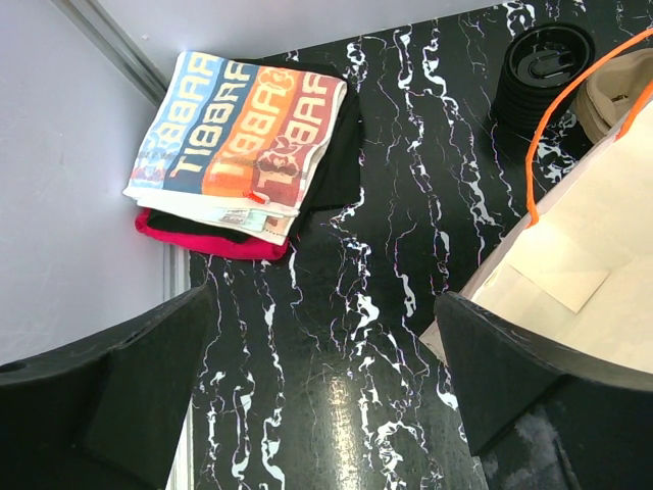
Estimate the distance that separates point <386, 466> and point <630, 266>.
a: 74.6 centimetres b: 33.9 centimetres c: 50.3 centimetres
b
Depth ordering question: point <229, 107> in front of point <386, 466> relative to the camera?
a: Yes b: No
b
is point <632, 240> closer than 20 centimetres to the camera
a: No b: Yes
a
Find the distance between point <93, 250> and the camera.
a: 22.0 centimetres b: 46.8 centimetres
b
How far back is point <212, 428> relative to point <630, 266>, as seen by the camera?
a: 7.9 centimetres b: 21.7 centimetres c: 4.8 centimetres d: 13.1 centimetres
a
